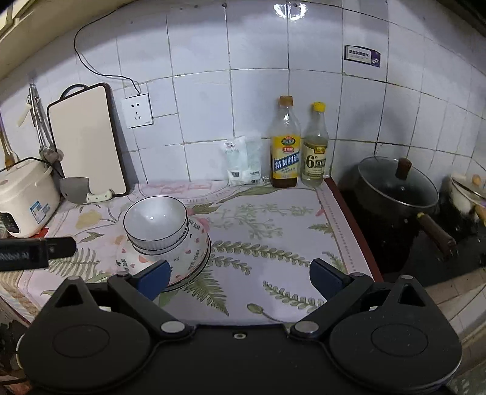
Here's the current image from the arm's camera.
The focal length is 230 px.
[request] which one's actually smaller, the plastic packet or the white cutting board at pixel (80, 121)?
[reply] The plastic packet
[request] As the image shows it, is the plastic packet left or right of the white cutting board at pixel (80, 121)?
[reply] Right
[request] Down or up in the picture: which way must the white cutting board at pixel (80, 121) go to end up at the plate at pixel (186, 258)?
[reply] Down
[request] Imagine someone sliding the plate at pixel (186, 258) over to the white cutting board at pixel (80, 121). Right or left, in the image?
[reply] Left
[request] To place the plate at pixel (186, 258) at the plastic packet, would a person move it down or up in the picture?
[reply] Up
